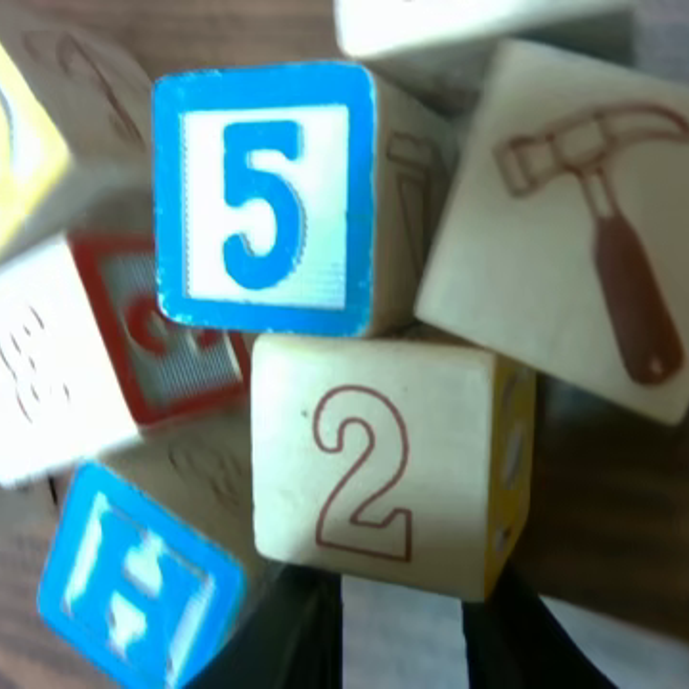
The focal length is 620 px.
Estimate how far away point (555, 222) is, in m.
0.06
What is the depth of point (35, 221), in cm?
8.8
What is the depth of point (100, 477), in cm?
8.8
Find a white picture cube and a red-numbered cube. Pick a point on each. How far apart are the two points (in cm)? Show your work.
White picture cube: at (391, 420), depth ≈ 6.9 cm
Red-numbered cube: at (81, 370), depth ≈ 8.7 cm
Difference in the image plane ≈ 4.5 cm
Depth difference = 8.7 - 6.9 = 1.8 cm
Straight-line distance = sqrt(difference in the image plane^2 + depth difference^2) = sqrt(4.5^2 + 1.8^2) = 4.8 cm
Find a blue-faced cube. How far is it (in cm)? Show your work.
Pixel: (301, 152)
Opposite edges: (302, 64), (302, 332)
Apparent span = 332 - 64 = 268 px
True span ≈ 2.9 cm
Distance from the camera = focal length * true span / apparent span = 620 * 2.9 / 268 = 6.7 cm
